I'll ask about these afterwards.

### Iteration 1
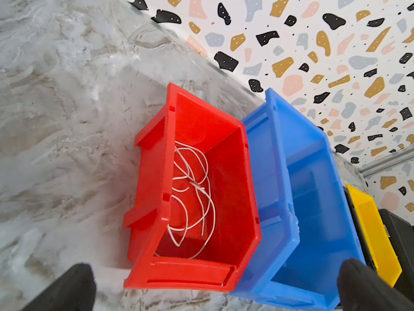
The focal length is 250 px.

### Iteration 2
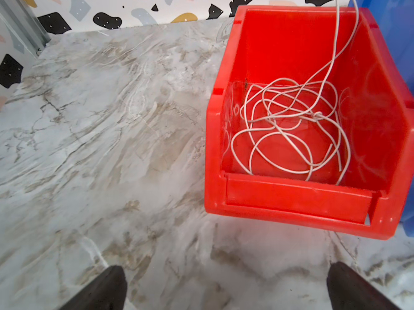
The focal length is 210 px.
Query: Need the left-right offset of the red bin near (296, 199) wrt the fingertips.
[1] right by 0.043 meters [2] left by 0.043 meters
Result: 1
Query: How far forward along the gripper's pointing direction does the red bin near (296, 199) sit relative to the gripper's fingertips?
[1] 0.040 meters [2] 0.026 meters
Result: 1
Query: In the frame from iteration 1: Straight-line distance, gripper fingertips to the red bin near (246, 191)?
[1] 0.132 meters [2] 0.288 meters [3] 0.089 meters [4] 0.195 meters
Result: 4
